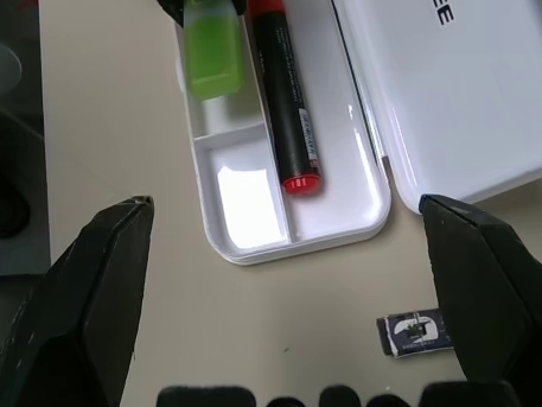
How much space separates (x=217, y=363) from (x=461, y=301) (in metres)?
0.142

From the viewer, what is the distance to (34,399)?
0.232 feet

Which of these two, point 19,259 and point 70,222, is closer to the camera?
point 70,222

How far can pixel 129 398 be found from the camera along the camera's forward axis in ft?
0.722

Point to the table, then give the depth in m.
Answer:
[109,115], 0.250 m

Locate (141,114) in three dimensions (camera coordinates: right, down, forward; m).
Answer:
(-0.070, -0.048, 0.247)

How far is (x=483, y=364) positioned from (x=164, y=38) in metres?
0.226

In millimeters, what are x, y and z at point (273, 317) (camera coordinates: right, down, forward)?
(1, 52, 217)

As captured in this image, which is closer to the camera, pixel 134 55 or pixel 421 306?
pixel 421 306

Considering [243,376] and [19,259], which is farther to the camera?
[19,259]

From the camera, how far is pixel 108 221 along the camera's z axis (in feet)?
0.340

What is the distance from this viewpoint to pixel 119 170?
0.797ft

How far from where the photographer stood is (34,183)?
3.294ft

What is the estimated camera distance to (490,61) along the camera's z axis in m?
0.165

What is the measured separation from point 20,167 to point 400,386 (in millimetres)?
1033

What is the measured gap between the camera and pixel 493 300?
0.293ft

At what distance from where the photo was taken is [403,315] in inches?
7.94

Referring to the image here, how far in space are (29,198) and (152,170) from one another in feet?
2.922
